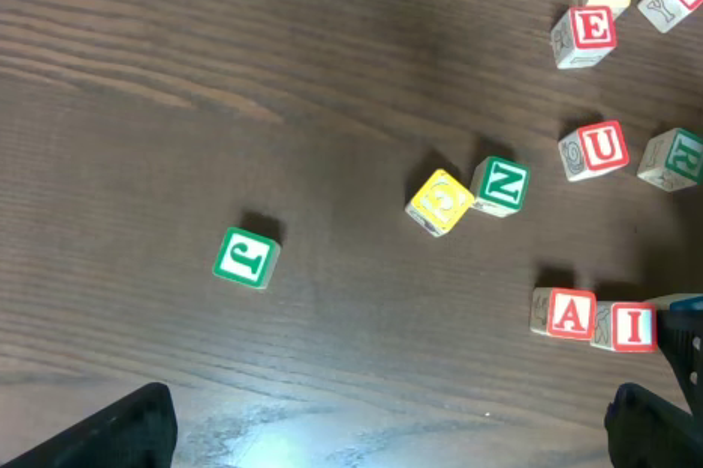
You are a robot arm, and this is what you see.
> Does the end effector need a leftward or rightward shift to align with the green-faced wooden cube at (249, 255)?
left
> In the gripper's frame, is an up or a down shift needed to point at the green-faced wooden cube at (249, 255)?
down
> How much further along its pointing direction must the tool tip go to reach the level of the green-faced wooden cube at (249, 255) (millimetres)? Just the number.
186
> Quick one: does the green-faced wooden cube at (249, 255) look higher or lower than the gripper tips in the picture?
higher
